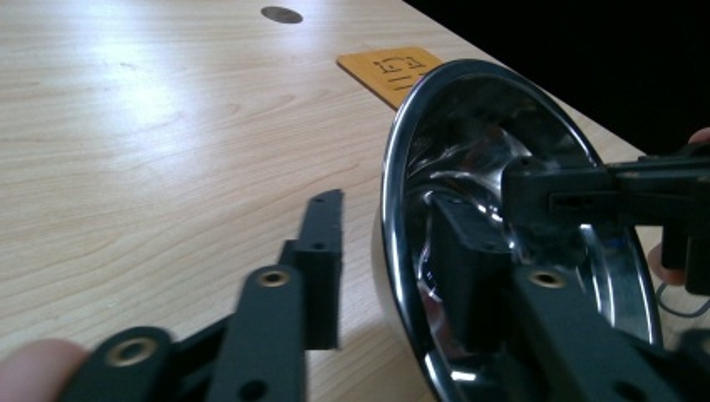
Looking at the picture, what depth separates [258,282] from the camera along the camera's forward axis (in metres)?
0.071

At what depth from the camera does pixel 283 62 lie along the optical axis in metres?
0.346

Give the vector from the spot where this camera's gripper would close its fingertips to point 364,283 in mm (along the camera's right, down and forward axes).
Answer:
(-5, 37, 84)

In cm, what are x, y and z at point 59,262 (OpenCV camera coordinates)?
(-13.5, 2.8, 16.5)

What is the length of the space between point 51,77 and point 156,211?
148mm

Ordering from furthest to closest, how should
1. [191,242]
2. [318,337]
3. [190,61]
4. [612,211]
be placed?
[190,61] > [191,242] > [612,211] > [318,337]

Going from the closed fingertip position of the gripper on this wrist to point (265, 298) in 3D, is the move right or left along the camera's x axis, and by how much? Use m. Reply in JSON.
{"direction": "left", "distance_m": 0.026}

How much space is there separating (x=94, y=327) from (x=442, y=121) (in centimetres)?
16.8

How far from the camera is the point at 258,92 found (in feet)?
0.985

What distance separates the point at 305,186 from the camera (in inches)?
9.36

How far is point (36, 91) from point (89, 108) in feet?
0.119

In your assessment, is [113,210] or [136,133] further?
[136,133]

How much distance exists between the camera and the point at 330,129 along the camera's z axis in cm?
28.9

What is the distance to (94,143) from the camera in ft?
0.720

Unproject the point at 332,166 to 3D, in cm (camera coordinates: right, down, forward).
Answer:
(-1.6, -2.5, 25.8)

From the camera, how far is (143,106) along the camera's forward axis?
0.832ft

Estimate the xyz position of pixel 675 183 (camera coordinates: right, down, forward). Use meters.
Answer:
(0.096, -0.005, 0.108)

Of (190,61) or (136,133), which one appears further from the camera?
(190,61)

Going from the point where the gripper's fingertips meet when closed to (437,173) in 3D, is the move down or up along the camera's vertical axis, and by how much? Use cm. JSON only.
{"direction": "up", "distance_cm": 2.0}

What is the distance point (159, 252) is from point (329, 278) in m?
0.137

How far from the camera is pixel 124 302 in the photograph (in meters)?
0.160

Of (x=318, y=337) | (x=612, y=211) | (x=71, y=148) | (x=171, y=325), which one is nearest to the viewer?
(x=318, y=337)

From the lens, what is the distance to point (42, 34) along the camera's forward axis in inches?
11.13

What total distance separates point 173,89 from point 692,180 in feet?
0.998

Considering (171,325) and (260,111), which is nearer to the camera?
(171,325)

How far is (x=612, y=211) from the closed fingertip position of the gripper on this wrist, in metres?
0.083

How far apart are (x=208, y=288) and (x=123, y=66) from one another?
0.213m
